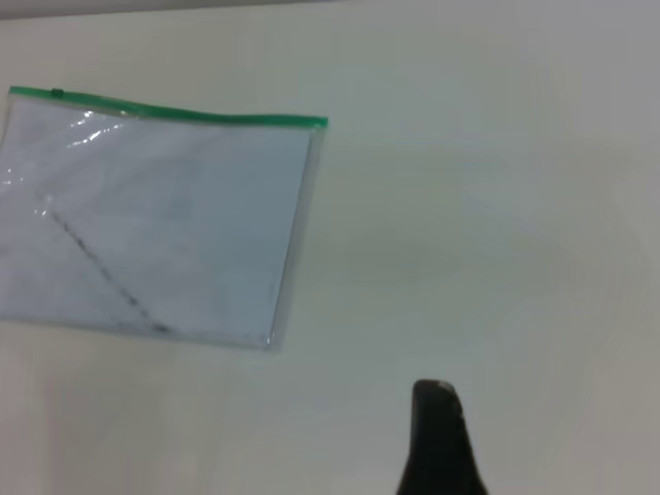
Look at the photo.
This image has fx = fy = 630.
how much farther point column 325, row 151 is than point column 493, row 420: 130 mm
camera range to point column 392, row 351: 502 mm
point column 457, row 295 depth value: 515 mm
distance camera to point column 294, row 361: 509 mm
lens-to-point column 165, row 242 distance: 575 mm
point-to-point distance point column 294, row 361–point column 457, row 295: 144 mm
